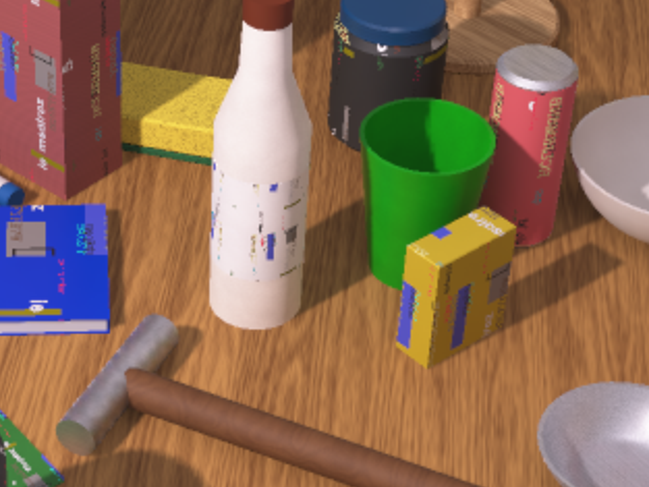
The range from the camera to the spot at (148, 42) is 1.52 m.
Measured from the camera, the spot at (21, 307) is 1.24 m away.
The depth gap between the spot at (237, 197) and the farther spot at (627, 137) is 0.21 m.
distance from the spot at (148, 42) to the spot at (237, 197) is roughly 0.36 m
The spot at (63, 127) sits 1.31 m from the camera.
The range from the camera to the spot at (237, 162) is 1.18 m.
The range from the camera to the spot at (71, 197) is 1.36 m.
The estimated distance from the spot at (63, 127) to the spot at (627, 137) is 0.40 m.
